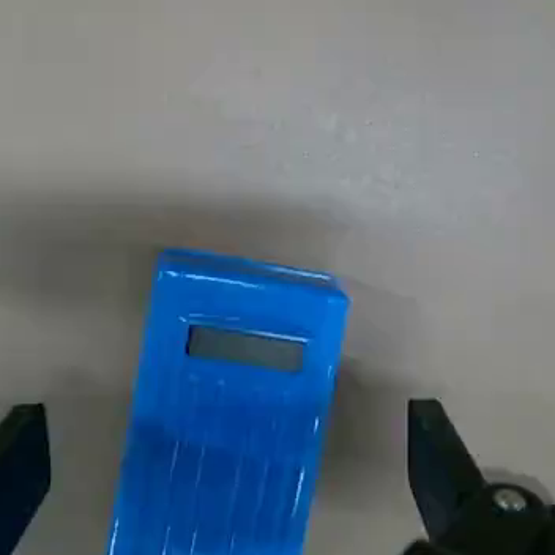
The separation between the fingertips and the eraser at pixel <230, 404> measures 0.4 cm.
